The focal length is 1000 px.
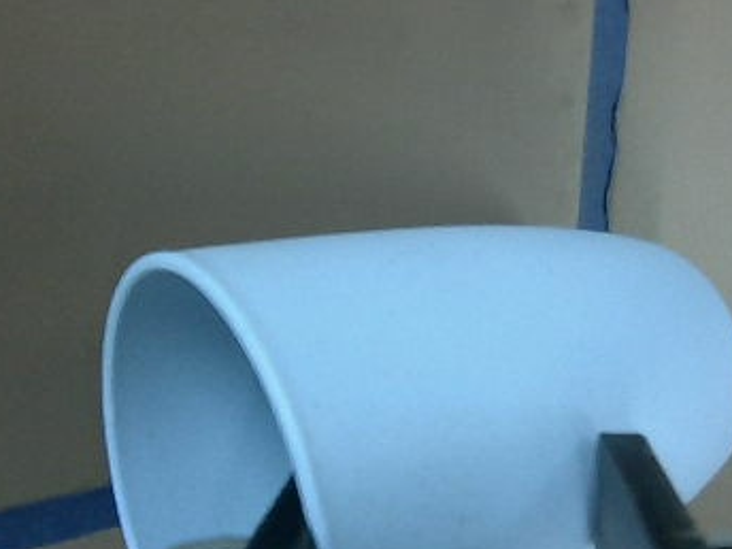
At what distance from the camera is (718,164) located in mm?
242

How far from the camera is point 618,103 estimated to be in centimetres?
22.3

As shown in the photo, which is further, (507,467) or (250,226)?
(250,226)

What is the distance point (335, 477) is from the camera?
132 millimetres

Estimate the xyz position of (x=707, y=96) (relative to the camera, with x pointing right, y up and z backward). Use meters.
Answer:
(0.081, 0.042, -0.234)

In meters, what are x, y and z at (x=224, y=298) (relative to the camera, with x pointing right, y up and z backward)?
(-0.020, -0.004, -0.145)

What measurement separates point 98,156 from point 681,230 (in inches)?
5.59

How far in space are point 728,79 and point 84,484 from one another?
17.1 centimetres

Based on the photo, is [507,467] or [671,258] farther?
[671,258]

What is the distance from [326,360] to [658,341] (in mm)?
68

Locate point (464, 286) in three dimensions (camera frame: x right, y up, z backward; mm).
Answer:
(16, -2, -161)

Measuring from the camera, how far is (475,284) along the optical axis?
0.534ft

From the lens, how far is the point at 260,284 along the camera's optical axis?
150 millimetres

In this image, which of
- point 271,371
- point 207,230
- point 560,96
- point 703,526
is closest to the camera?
point 271,371

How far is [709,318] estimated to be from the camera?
0.622 ft

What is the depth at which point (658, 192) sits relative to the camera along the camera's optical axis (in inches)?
9.31

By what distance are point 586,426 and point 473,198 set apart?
70 millimetres

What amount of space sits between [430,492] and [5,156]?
92mm

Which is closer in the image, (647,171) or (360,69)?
(360,69)

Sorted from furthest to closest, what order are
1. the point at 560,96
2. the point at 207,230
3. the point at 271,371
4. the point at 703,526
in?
the point at 703,526 → the point at 560,96 → the point at 207,230 → the point at 271,371

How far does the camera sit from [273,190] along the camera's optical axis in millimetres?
194

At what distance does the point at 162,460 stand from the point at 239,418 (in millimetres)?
17

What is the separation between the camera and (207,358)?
0.192 m
